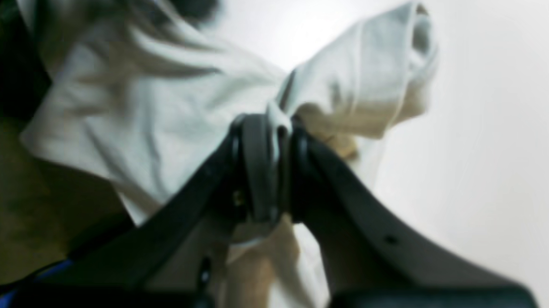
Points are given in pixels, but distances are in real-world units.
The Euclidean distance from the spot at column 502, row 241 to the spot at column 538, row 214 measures 2 inches.
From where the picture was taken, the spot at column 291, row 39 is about 9 inches away.
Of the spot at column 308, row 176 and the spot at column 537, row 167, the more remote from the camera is the spot at column 537, row 167.
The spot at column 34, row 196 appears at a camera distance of 33 inches.
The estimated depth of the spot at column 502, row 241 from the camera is 11 inches.
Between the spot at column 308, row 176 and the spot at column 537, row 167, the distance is 14 inches.
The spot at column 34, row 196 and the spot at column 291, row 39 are 40 inches apart.
